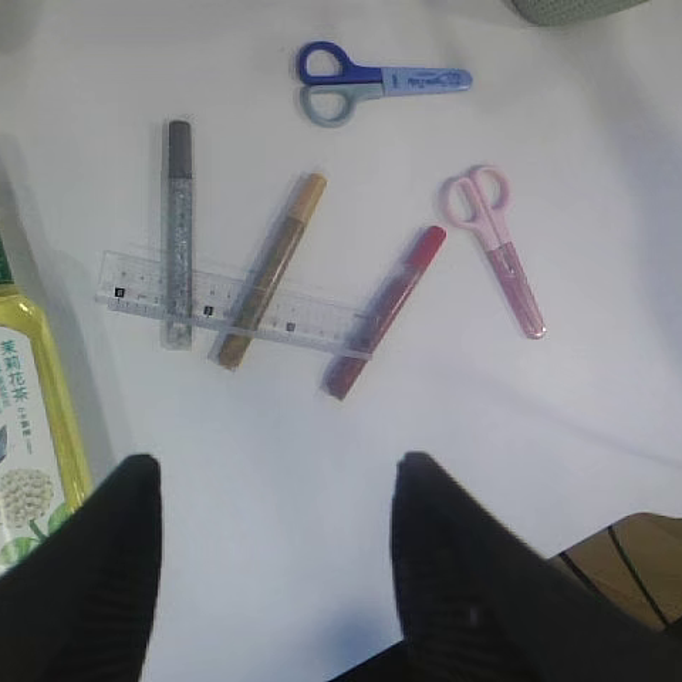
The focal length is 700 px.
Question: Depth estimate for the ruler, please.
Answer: about 42.1 cm

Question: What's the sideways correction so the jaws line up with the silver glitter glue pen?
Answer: left 5.4 cm

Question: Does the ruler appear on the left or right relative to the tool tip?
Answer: right

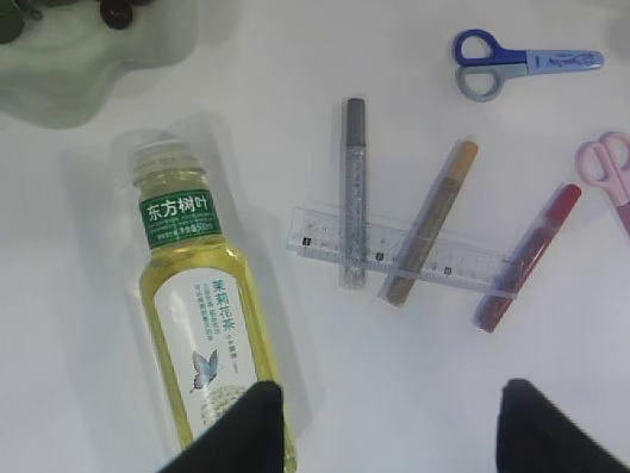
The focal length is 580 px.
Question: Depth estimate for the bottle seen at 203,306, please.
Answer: about 32.1 cm

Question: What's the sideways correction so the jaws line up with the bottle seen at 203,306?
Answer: left 10.1 cm

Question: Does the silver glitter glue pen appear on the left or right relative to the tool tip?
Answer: left

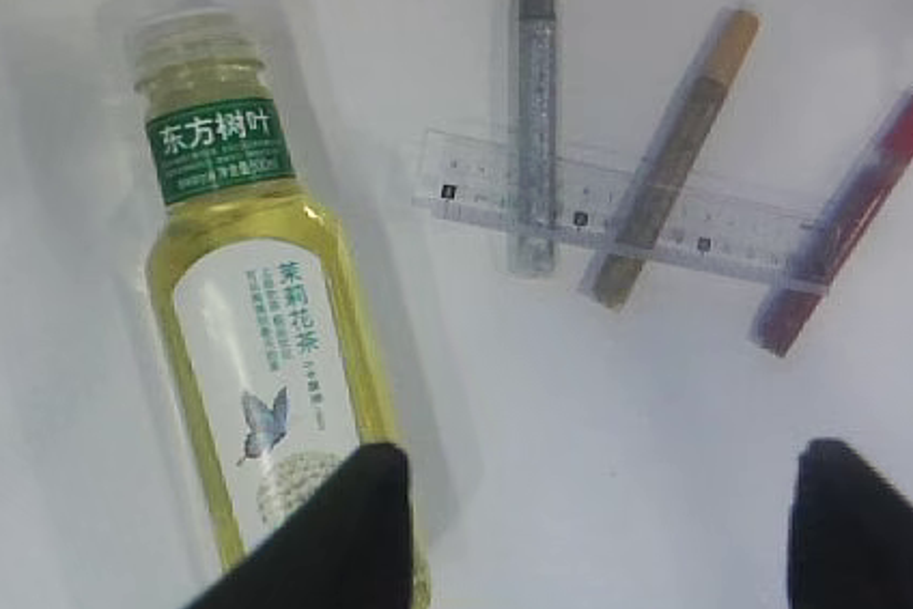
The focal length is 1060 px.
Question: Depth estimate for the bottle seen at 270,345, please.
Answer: about 32.1 cm

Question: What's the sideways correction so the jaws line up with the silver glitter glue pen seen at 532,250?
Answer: left 2.4 cm

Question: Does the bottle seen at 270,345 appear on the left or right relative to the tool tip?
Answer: left

